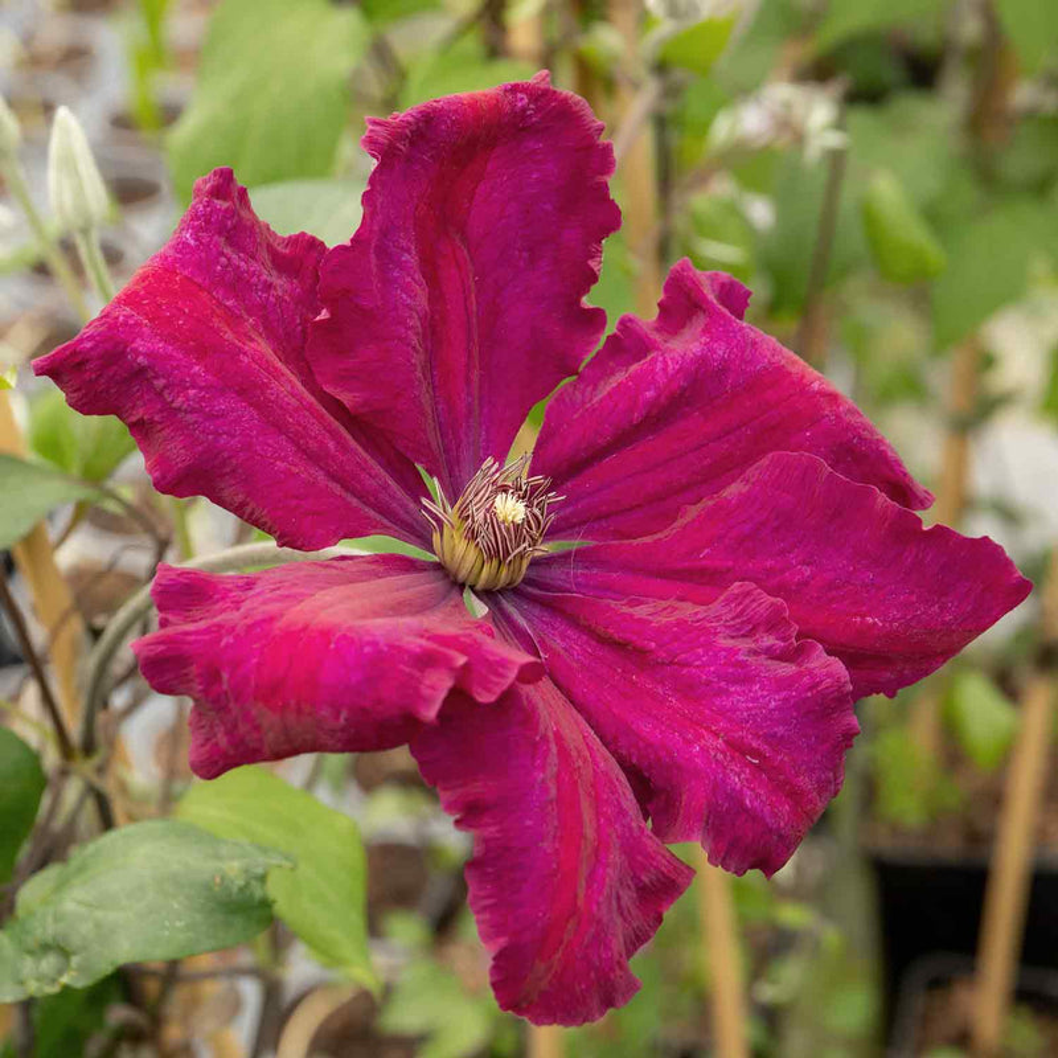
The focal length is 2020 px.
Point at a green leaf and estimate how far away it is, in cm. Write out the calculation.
Pixel: (312, 852)
Edges: (228, 773), (373, 984)
Apparent size = sqrt((373 - 228)**2 + (984 - 773)**2) = 256 px
Real size ~ 3.7 cm
Distance = focal length * real size / apparent size = 2020 * 3.7 / 256 = 29.2 cm
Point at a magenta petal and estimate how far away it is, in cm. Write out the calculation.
Pixel: (816, 569)
Edges: (538, 561), (1022, 597)
Apparent size = sqrt((1022 - 538)**2 + (597 - 561)**2) = 485 px
Real size ~ 6.2 cm
Distance = focal length * real size / apparent size = 2020 * 6.2 / 485 = 25.8 cm
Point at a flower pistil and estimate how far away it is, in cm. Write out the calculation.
Pixel: (492, 525)
Edges: (450, 575), (536, 476)
Apparent size = sqrt((536 - 450)**2 + (575 - 476)**2) = 131 px
Real size ~ 1.8 cm
Distance = focal length * real size / apparent size = 2020 * 1.8 / 131 = 27.8 cm
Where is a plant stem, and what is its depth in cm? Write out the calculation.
Pixel: (823, 263)
Edges: (810, 361), (841, 113)
Apparent size = sqrt((841 - 810)**2 + (361 - 113)**2) = 250 px
Real size ~ 5.3 cm
Distance = focal length * real size / apparent size = 2020 * 5.3 / 250 = 42.8 cm
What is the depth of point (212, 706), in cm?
22.5
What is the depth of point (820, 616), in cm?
25.6
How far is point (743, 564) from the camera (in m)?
0.259
